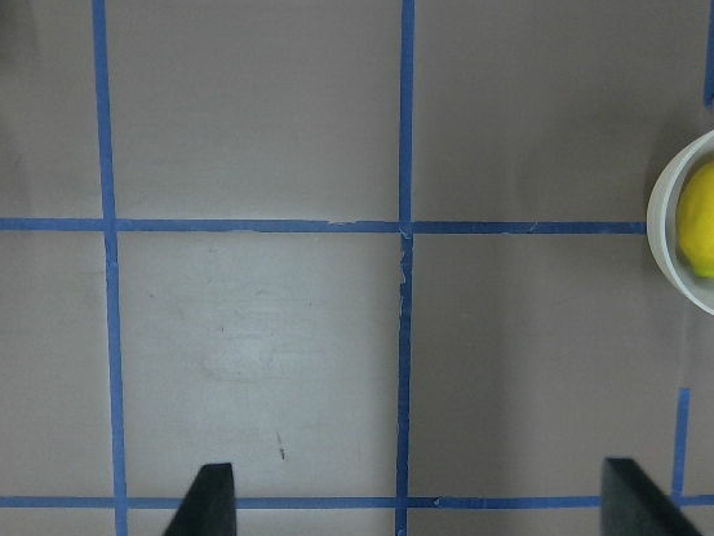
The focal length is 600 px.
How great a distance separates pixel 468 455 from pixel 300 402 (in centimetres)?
15.1

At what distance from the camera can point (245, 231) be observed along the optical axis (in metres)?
0.489

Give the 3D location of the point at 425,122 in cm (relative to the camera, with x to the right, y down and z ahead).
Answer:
(5.5, -11.7, 47.7)

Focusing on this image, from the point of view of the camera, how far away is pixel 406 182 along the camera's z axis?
48.4 centimetres

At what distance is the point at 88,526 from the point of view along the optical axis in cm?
52.5

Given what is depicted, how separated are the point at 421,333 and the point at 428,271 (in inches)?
2.08

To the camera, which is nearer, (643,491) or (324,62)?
(643,491)

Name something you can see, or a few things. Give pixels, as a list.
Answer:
- bowl [665, 224]

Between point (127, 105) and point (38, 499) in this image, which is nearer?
point (127, 105)

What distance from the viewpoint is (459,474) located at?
0.519 m

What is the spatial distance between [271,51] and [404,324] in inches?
9.64

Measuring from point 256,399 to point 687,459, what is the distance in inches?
14.84

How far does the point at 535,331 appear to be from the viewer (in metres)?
0.502

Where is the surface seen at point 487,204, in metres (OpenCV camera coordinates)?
(0.107, -0.052, 0.487)

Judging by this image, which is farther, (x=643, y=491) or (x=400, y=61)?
(x=400, y=61)

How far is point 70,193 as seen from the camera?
0.485 m

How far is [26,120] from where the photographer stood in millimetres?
477

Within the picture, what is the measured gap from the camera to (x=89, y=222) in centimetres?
48.8
